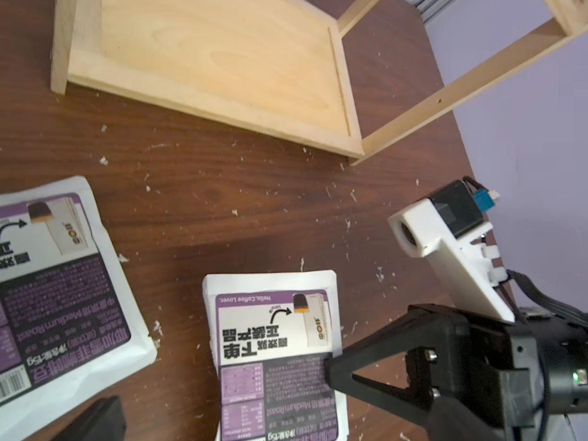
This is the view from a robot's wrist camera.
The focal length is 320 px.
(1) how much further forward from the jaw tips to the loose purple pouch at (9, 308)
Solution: Around 6.9 cm forward.
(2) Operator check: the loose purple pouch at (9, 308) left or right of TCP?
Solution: Left, that's it.
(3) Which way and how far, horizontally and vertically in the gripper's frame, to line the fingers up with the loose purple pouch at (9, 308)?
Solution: The gripper should go 13.8 cm left and 3.0 cm down.
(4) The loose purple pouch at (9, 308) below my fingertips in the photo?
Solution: No.
